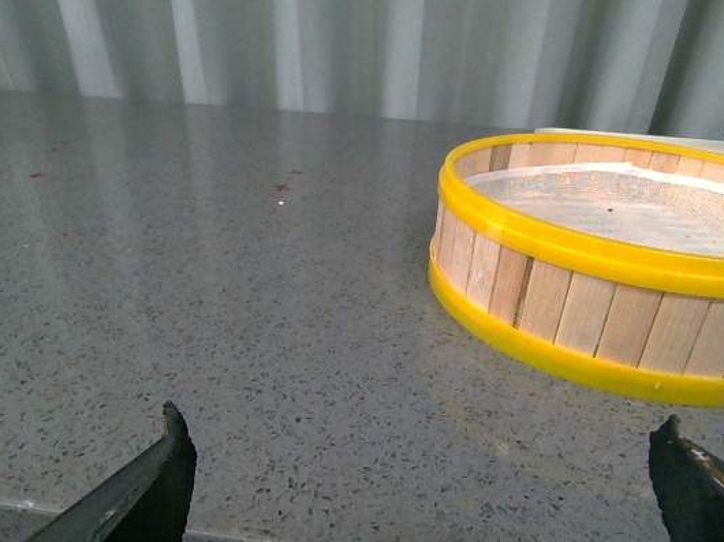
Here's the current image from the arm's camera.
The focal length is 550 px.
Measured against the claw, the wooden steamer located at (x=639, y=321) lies right.
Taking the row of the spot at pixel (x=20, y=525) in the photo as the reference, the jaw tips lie above it.
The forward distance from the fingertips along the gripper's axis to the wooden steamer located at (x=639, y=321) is 11.5 cm.
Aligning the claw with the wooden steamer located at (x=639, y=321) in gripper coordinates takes 10.1 cm right and 3.6 cm down.
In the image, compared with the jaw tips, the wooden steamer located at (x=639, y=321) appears higher.
